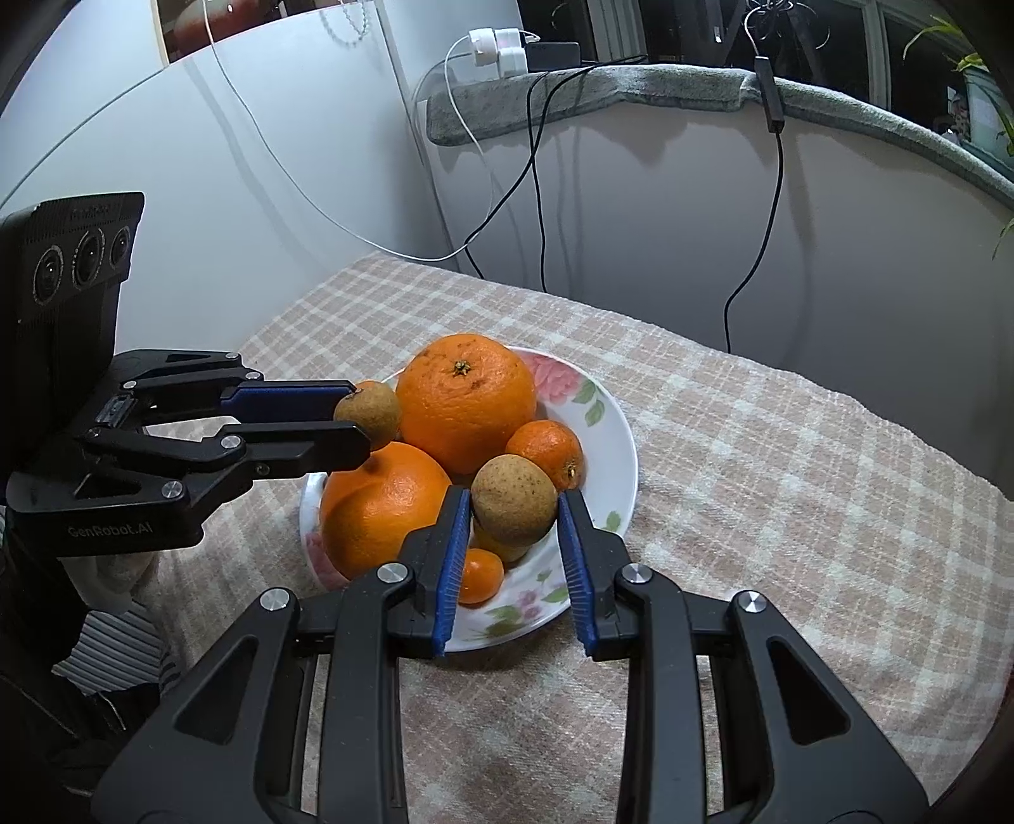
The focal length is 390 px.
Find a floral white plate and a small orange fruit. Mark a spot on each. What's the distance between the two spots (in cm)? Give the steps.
Floral white plate: pixel (530, 599), depth: about 14.4 cm
Small orange fruit: pixel (551, 444), depth: about 17.2 cm
Gap across the image: about 6.2 cm
Depth gap = 17.2 - 14.4 = 2.8 cm
Straight-line distance = sqrt(gap across the image^2 + depth gap^2) = sqrt(6.2^2 + 2.8^2) = 6.8 cm
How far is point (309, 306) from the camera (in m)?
0.434
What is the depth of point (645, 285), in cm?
43.5
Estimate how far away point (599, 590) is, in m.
0.075
